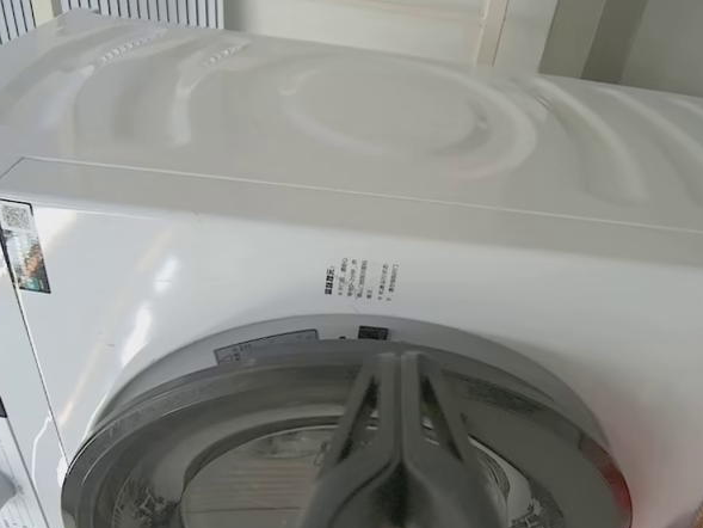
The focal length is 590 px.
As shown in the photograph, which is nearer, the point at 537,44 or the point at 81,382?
the point at 81,382

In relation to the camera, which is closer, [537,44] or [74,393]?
[74,393]

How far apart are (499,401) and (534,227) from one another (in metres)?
0.120

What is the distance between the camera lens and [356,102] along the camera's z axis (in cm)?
57.5

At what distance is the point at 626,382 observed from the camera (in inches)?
16.76

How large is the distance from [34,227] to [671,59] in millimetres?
917

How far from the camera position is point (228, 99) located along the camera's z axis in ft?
1.772

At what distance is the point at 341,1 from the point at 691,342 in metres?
1.046

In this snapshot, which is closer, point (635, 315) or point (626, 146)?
point (635, 315)

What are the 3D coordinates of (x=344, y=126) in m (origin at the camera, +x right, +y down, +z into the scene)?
(-0.006, -0.116, 0.516)

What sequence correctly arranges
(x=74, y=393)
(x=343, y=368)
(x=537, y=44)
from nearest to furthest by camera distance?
1. (x=343, y=368)
2. (x=74, y=393)
3. (x=537, y=44)

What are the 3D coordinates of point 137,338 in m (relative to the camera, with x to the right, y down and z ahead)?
(-0.151, 0.053, 0.421)

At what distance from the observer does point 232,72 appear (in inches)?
23.80

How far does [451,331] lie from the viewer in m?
0.403

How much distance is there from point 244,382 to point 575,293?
226 millimetres

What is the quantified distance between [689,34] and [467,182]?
646 millimetres

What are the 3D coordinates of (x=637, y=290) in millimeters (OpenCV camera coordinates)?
(190, 18, 384)

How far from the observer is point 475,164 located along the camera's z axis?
0.477 metres

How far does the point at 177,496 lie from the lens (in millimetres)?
488

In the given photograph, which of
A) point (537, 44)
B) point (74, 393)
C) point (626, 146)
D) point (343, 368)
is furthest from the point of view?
point (537, 44)

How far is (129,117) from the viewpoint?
48.6 cm

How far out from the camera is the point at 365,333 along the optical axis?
399 millimetres

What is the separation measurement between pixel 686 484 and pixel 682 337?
175 mm
